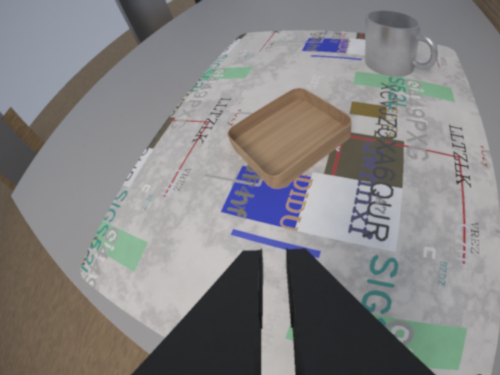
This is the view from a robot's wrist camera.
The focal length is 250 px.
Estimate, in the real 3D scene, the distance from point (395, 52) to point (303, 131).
17.2 centimeters.

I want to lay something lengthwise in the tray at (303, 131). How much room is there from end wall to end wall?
10.8 centimeters.

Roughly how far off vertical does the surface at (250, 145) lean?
90 degrees.

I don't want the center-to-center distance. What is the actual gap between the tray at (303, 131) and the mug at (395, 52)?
11.9 centimeters.

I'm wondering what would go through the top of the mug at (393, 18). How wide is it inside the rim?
7.1 centimeters.

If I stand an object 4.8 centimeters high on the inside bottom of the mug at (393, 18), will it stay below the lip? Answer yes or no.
Yes.

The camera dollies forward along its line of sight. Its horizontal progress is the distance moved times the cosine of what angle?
53 degrees.

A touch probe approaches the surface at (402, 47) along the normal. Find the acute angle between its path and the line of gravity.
90 degrees.

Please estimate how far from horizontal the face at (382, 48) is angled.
90 degrees.

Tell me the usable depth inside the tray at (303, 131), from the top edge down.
1.9 centimeters.

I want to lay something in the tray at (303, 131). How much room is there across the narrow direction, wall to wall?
9.0 centimeters.

